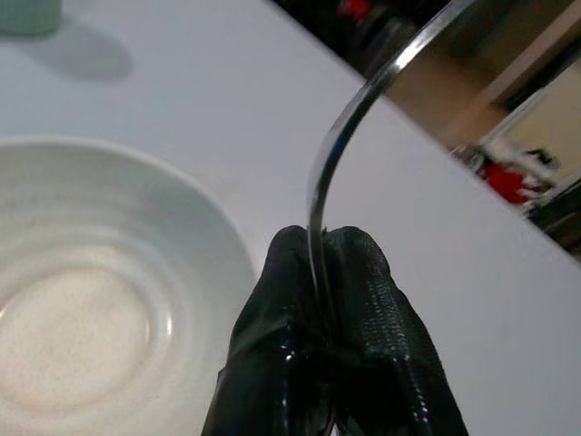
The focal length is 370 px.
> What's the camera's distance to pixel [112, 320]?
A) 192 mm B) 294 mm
A) 192 mm
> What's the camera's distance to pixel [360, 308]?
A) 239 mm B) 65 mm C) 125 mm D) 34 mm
B) 65 mm
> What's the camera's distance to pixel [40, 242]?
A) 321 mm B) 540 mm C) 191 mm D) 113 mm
C) 191 mm
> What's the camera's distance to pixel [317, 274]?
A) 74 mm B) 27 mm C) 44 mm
A) 74 mm
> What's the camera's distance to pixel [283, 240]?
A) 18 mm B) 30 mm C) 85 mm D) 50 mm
C) 85 mm
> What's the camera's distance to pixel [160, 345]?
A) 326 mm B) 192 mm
B) 192 mm
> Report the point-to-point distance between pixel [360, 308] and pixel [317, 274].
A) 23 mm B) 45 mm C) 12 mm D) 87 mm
C) 12 mm
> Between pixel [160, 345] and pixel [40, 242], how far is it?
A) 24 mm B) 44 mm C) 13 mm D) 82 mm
D) 82 mm
